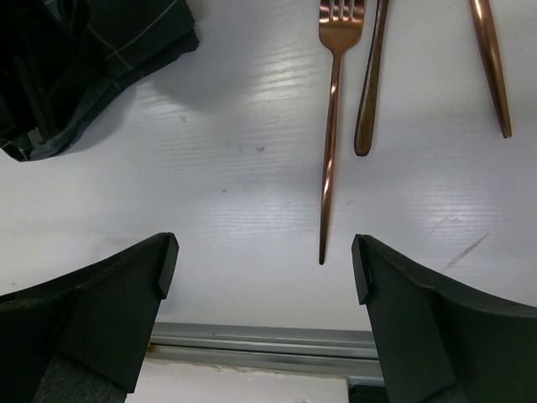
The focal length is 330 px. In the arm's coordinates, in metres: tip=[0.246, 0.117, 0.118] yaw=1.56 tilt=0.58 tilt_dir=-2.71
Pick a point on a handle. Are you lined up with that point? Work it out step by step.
Handle: at (329, 165)
Where the gripper would land: (308, 177)
Gap right in the image ≈ 0.016 m
Gap up in the image ≈ 0.011 m
Image right, in the arm's axes = (cos(yaw), sin(yaw)) = (cos(1.56), sin(1.56)) = (0.011, 1.000)
Image up, in the arm's axes = (-sin(yaw), cos(yaw)) = (-1.000, 0.011)
Move = gap right × image right + gap up × image up = 0.016 × (0.011, 1.000) + 0.011 × (-1.000, 0.011) = (-0.011, 0.016) m
Goal = tip + move = (0.246, 0.117) + (-0.011, 0.016) = (0.235, 0.133) m
Distance to move = √((-0.011)² + 0.016²) = 0.019 m
Lined up (within 0.02 m)? 0.019 < 0.02, so yes
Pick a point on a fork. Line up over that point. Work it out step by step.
Fork: at (340, 16)
Where the gripper would land: (308, 177)
Gap right in the image ≈ 0.018 m
Gap up in the image ≈ 0.105 m
Image right, in the arm's axes = (cos(yaw), sin(yaw)) = (cos(1.56), sin(1.56)) = (0.011, 1.000)
Image up, in the arm's axes = (-sin(yaw), cos(yaw)) = (-1.000, 0.011)
Move = gap right × image right + gap up × image up = 0.018 × (0.011, 1.000) + 0.105 × (-1.000, 0.011) = (-0.105, 0.019) m
Goal = tip + move = (0.246, 0.117) + (-0.105, 0.019) = (0.141, 0.136) m
Distance to move = √((-0.105)² + 0.019²) = 0.107 m
Lined up already (within 0.02 m)? 0.107 ≥ 0.02, so no
